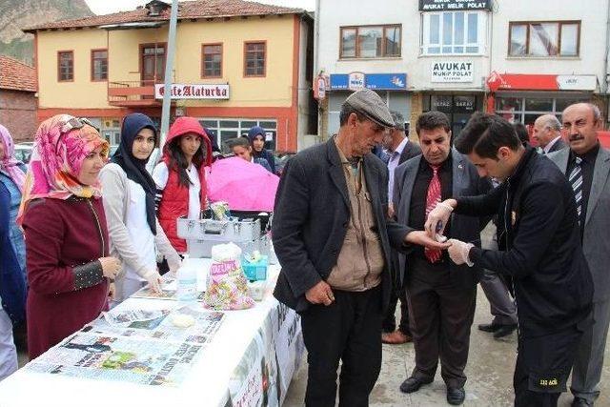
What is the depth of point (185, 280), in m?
2.852
